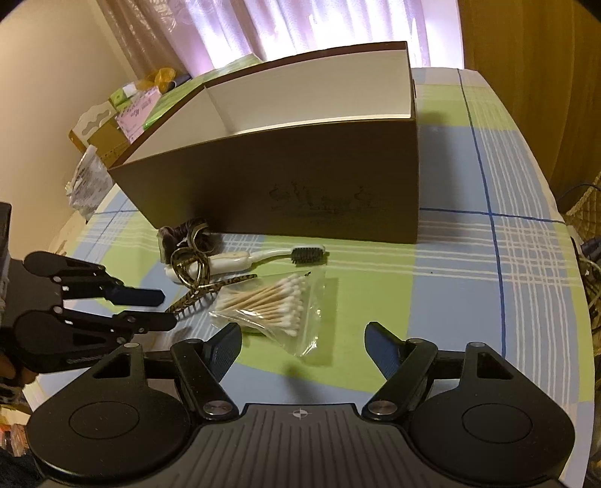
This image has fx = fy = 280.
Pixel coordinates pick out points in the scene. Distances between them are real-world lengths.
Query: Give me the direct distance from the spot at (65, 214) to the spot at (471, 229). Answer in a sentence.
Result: In the real scene, the spot at (65, 214) and the spot at (471, 229) are separated by 1986 millimetres, point to point.
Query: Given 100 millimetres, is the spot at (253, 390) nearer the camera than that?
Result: No.
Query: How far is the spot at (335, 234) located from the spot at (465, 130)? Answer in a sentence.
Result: The 3D distance between the spot at (335, 234) and the spot at (465, 130) comes to 254 millimetres.
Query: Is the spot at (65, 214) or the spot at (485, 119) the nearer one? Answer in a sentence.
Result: Checking the spot at (65, 214) against the spot at (485, 119), the one with less depth is the spot at (485, 119).
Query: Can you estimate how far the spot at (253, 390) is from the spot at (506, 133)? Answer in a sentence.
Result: The straight-line distance between the spot at (506, 133) and the spot at (253, 390) is 435 millimetres.
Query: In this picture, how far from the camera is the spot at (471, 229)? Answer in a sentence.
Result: The camera is separated from the spot at (471, 229) by 222 millimetres.
